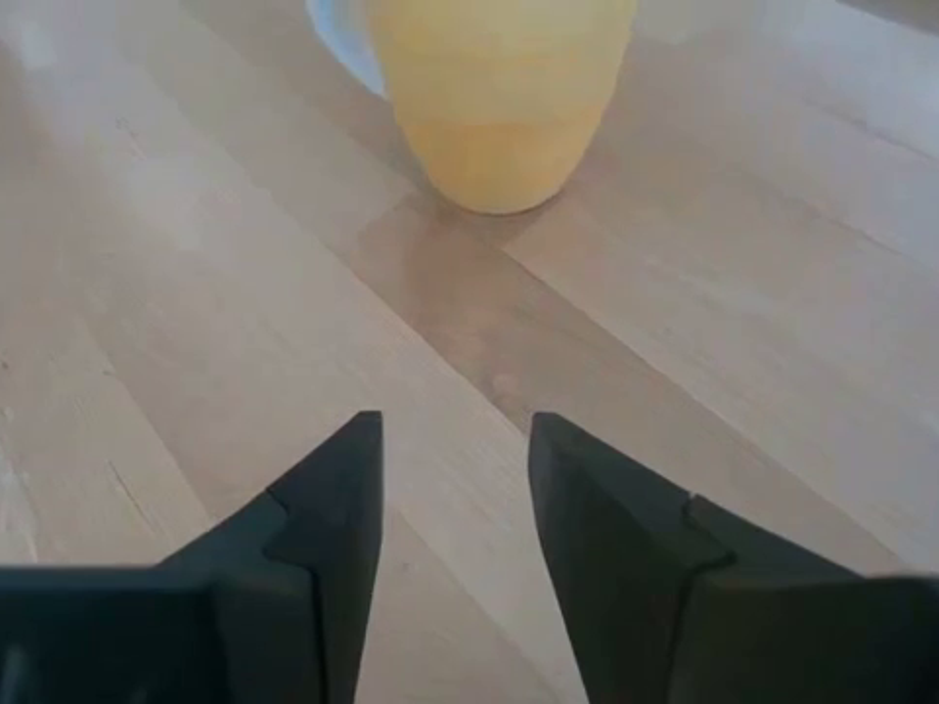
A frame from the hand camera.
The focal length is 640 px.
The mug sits 12.6 centimetres from the gripper's fingertips.
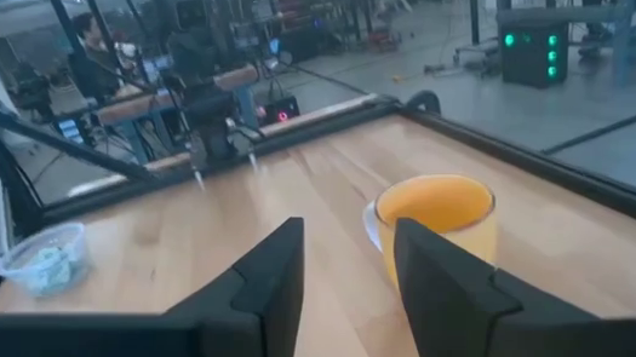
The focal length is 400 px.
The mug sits 23.6 centimetres from the gripper's fingertips.
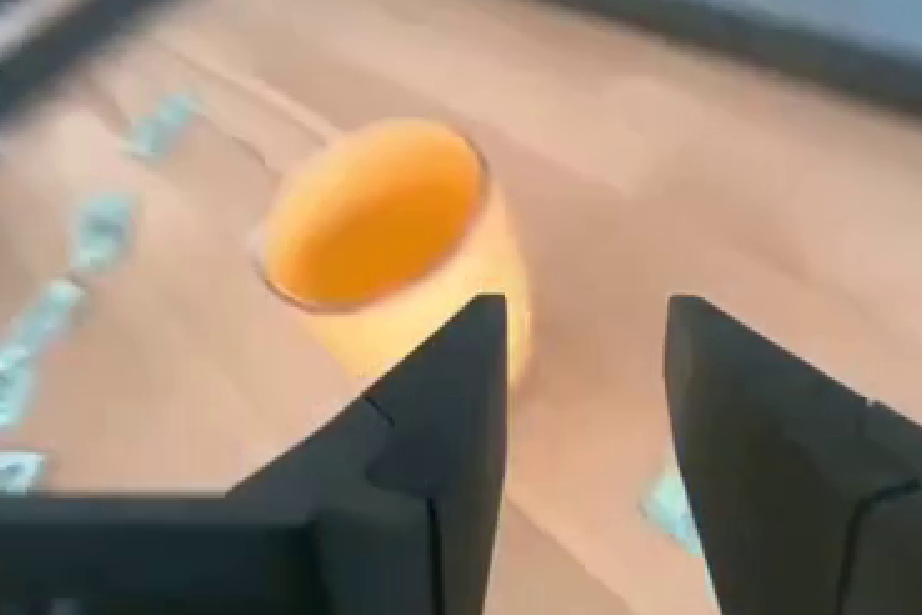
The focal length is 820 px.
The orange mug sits 22.2 centimetres from the gripper's fingertips.
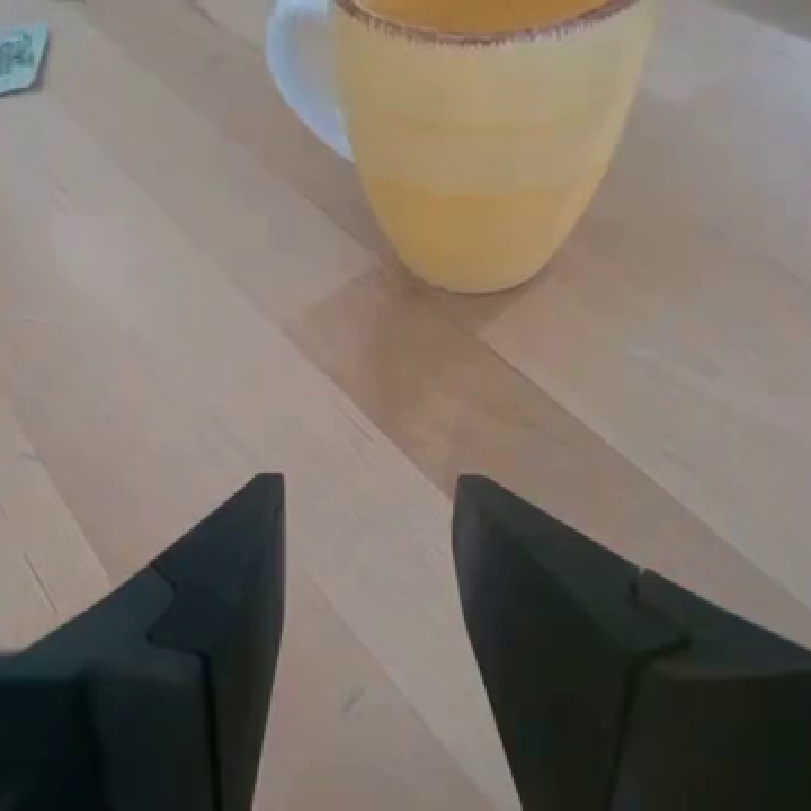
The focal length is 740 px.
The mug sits 12.2 centimetres from the gripper's fingertips.
